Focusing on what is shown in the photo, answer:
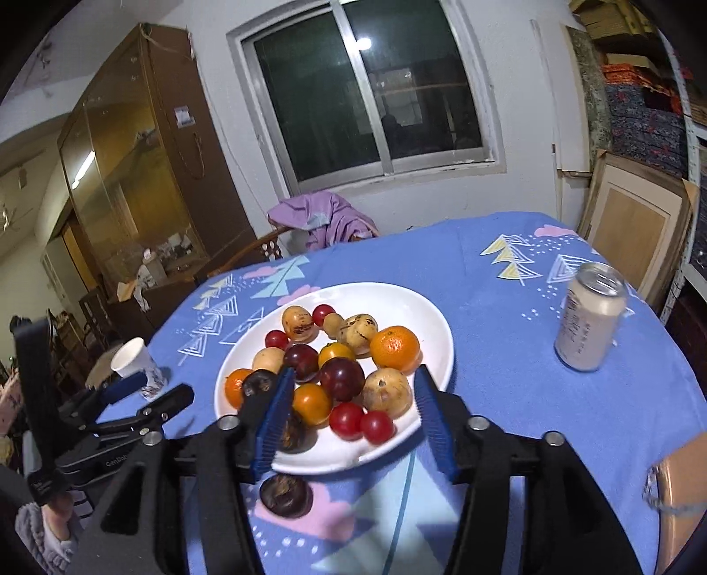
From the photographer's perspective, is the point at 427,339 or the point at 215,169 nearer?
the point at 427,339

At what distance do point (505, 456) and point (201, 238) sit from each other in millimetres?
1302

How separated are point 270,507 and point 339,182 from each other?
145.2cm

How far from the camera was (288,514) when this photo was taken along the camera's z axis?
15.7 centimetres

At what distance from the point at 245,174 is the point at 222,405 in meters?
1.37

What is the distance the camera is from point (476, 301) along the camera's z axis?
32.1 cm

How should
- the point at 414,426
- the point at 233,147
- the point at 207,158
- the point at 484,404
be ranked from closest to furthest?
the point at 414,426
the point at 484,404
the point at 207,158
the point at 233,147

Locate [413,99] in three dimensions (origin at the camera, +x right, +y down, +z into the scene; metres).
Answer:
(0.284, -0.991, 1.048)

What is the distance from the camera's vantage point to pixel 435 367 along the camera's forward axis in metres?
0.24

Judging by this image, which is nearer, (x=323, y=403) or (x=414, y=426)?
(x=414, y=426)

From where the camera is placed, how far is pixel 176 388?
166mm

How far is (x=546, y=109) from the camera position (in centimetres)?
79.2

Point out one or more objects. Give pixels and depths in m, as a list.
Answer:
- dark round fruit [285, 496]: 0.167 m

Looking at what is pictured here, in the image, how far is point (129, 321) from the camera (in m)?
1.25

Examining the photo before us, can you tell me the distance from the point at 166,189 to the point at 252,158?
48.0 centimetres

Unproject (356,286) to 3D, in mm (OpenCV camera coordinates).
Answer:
(1, -20, 365)

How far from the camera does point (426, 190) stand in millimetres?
1197

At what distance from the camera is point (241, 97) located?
1.01 m
